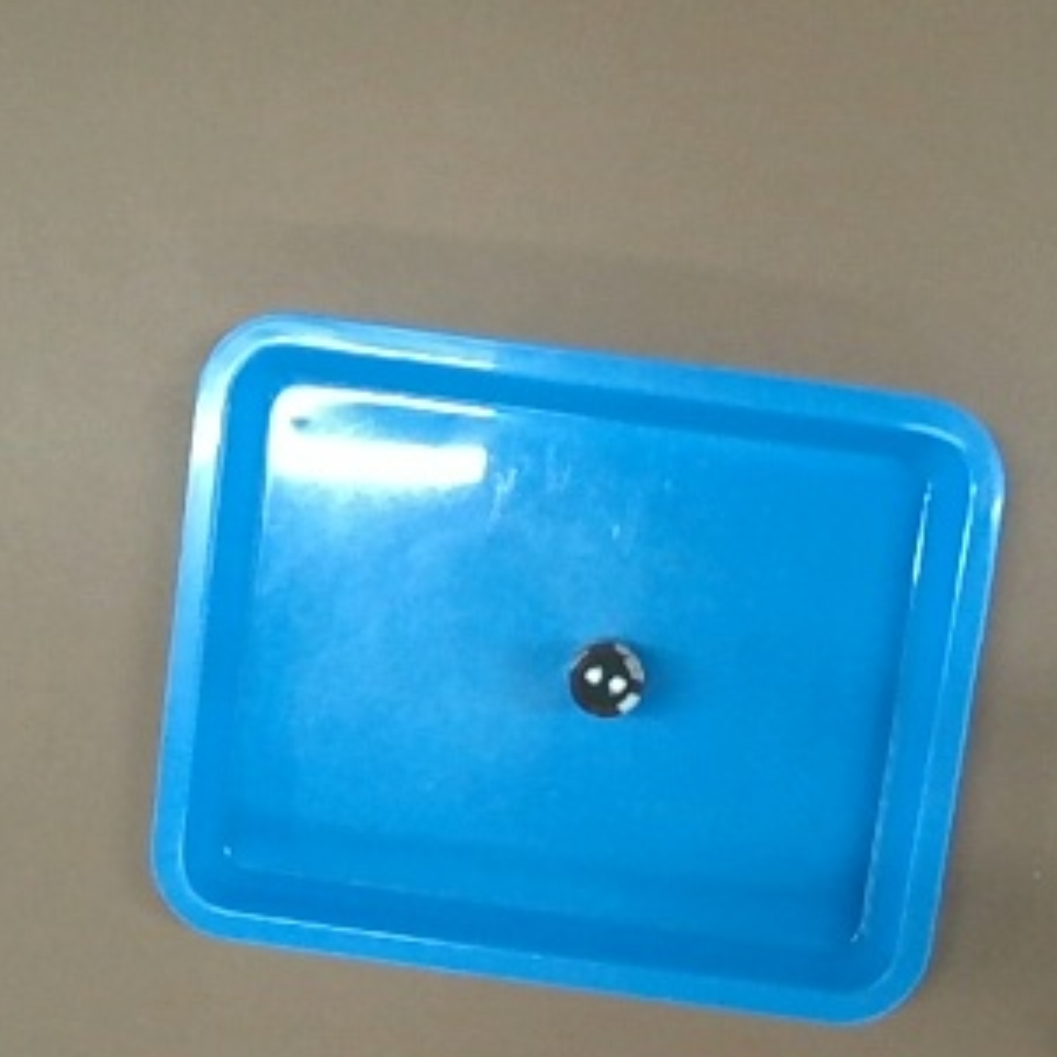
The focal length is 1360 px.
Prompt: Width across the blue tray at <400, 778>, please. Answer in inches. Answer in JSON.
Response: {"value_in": 13.1}

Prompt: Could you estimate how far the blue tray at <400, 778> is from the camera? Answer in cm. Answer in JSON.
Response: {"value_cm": 60.1}

